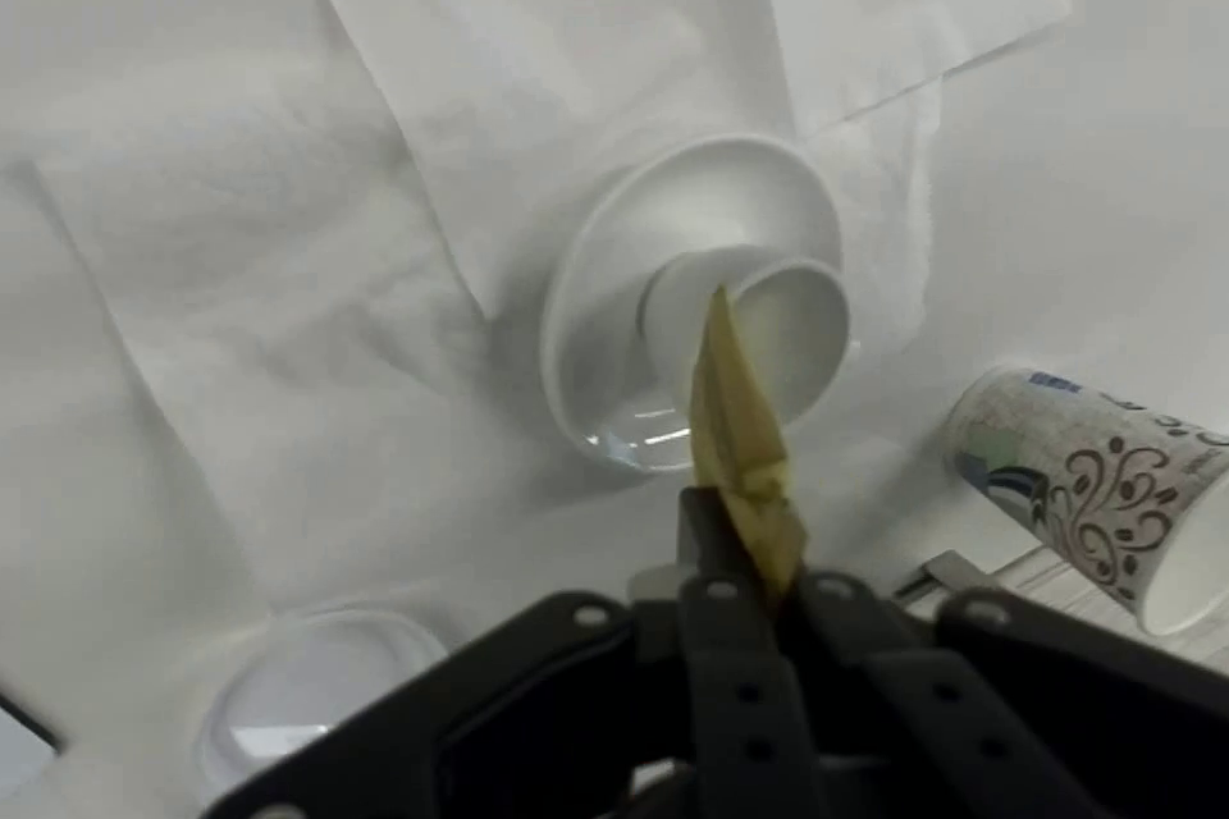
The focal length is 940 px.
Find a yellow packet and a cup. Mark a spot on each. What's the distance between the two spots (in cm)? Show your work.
Yellow packet: pixel (738, 447), depth ~ 16.0 cm
Cup: pixel (1147, 494), depth ~ 36.2 cm
Offset across the image ~ 19.7 cm
Depth offset = 36.2 - 16.0 = 20.2 cm
Distance = sqrt(offset across the image**2 + depth offset**2) = sqrt(19.7**2 + 20.2**2) = 28.2 cm
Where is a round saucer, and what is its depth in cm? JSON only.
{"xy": [732, 191], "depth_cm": 30.2}
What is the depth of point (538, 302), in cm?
29.9
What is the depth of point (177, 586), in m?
0.290
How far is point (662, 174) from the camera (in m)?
0.285
